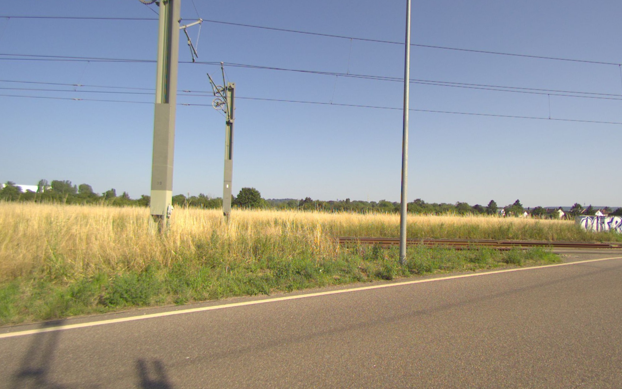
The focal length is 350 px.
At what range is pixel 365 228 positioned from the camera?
17140 millimetres

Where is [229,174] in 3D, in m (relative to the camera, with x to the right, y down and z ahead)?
(-4.03, -0.96, 17.32)

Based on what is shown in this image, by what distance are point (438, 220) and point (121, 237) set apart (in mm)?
14502

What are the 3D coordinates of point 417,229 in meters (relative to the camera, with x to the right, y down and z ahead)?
(5.33, 1.67, 17.16)

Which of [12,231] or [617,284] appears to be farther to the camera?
[12,231]

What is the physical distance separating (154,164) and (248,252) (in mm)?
2995

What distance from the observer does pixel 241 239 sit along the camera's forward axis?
293 inches

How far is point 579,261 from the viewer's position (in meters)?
9.03

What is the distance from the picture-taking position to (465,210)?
61.7 ft

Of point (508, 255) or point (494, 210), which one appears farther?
point (494, 210)

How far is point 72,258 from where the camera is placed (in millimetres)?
5976

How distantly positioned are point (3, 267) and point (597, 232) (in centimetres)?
2366

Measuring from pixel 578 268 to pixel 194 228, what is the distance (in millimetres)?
9118

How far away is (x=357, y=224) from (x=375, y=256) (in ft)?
29.2

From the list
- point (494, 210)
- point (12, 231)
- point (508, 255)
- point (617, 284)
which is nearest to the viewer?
point (617, 284)

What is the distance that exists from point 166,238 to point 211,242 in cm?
94

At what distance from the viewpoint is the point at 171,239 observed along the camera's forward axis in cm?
713

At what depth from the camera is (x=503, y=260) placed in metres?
8.70

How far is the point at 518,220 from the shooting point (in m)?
18.7

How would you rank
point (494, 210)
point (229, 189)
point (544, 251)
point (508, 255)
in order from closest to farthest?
point (508, 255), point (544, 251), point (229, 189), point (494, 210)

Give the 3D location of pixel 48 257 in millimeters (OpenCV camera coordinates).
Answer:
(-4157, 969, 5591)

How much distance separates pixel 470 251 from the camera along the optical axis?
9494mm
